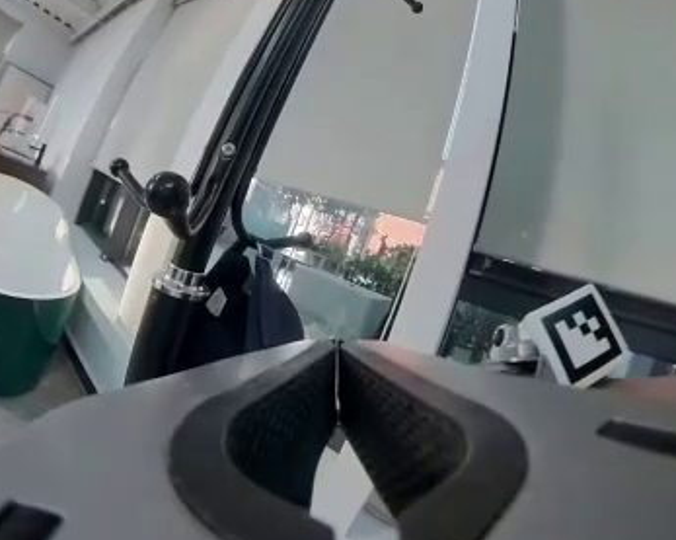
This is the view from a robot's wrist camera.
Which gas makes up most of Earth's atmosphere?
Nitrogen
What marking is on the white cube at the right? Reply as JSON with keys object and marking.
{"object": "white cube", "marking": "black and white square fiducial-style pattern"}
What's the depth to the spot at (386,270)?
In camera coordinates, the spot at (386,270) has a depth of 0.91m.
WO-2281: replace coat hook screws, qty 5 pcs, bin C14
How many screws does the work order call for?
The work order calls for 5 pcs.
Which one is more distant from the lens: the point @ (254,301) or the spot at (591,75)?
Depth comparison of the point @ (254,301) and the spot at (591,75): the farther is the spot at (591,75).
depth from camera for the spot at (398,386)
In camera coordinates, the spot at (398,386) has a depth of 0.09m.
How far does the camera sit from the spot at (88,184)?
The range from the camera to the spot at (88,184) is 1.88m.
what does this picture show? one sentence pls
A gripper's-eye view of a bright room with a black coat stand in front of windows with pale blinds.
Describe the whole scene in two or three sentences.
A tilted view looks past closed gripper jaws toward a black coat stand with dark fabric hanging on it. Behind it are large windows with pale blinds partly lowered, showing greenery outside. A white cube with a black and white marker sits at the right, and a rounded green object with a white inside or top is at the left.
